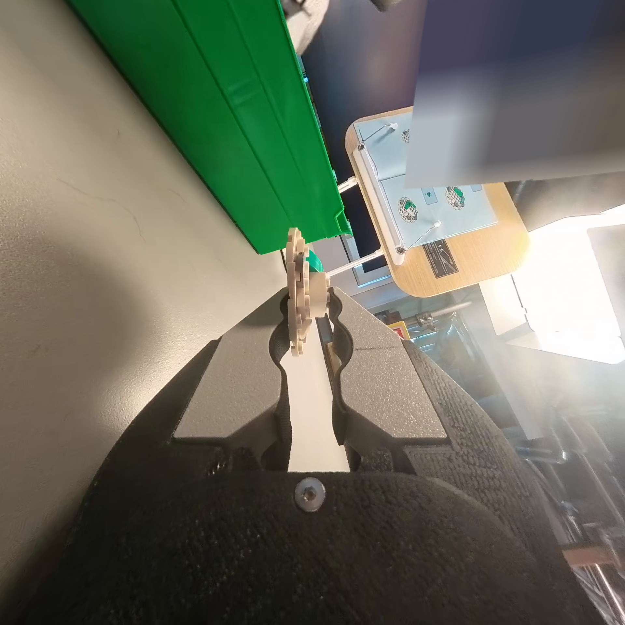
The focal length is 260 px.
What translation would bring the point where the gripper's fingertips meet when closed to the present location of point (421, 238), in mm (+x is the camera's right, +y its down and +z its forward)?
(172, -104, 260)

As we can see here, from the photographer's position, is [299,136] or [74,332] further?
[299,136]

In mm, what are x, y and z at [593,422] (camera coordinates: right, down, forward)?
(3490, 1368, 3256)

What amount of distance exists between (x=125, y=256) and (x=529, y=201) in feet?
13.752

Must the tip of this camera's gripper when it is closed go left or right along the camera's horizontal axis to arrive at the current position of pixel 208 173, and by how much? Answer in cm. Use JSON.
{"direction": "left", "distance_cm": 8.4}

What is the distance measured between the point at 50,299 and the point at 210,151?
0.533ft

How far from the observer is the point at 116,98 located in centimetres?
14.9

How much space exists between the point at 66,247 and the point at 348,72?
4.617 ft

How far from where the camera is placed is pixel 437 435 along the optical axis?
64mm

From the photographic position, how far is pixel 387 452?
61 mm

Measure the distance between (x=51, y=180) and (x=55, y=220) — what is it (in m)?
0.017

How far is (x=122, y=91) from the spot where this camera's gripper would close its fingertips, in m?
0.162

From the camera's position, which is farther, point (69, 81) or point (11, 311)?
point (69, 81)

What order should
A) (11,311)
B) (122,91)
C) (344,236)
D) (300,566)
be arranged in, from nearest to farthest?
(300,566) → (11,311) → (122,91) → (344,236)

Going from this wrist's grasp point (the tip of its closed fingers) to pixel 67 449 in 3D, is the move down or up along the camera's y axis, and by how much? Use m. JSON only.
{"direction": "down", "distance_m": 0.054}

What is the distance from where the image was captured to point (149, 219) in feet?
0.468

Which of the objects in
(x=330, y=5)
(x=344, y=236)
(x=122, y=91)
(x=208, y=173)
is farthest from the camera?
(x=344, y=236)

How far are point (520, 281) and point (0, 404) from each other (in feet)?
2.518

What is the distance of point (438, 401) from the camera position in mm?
73

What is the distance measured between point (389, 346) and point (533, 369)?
16.458ft

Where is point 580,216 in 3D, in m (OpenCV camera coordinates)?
(0.378, -0.135, 0.370)

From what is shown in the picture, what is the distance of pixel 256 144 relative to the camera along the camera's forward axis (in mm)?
195

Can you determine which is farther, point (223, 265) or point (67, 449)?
point (223, 265)

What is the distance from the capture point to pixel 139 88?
165mm

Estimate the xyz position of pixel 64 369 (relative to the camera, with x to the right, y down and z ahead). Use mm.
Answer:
(-79, 18, 84)

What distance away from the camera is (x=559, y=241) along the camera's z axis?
0.393 meters

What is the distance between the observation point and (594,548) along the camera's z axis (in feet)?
10.795
